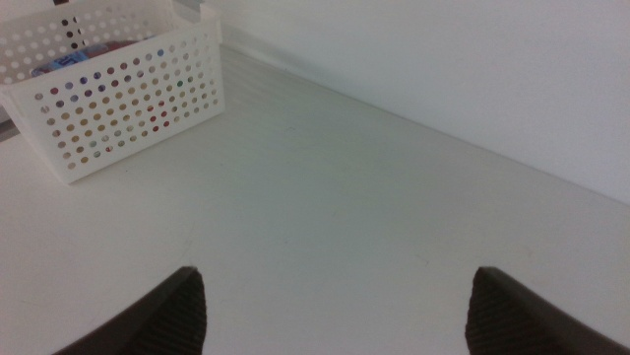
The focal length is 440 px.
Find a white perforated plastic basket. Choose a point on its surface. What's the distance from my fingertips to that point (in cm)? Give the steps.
Where the fingertips would meet: pixel (340, 296), depth ≈ 11.9 cm
White perforated plastic basket: pixel (101, 107), depth ≈ 49.6 cm
Ahead = object depth − fingertip depth = 49.6 − 11.9 = 37.7 cm
Right of the fingertips ≈ -24.3 cm
Down from the fingertips ≈ -10.9 cm
Distance = √(ahead² + right² + down²) = √(37.7² + (-24.3)² + (-10.9)²) = 46.2 cm
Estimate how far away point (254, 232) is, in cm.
49.1
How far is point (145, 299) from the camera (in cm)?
9.6
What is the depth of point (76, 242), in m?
0.483
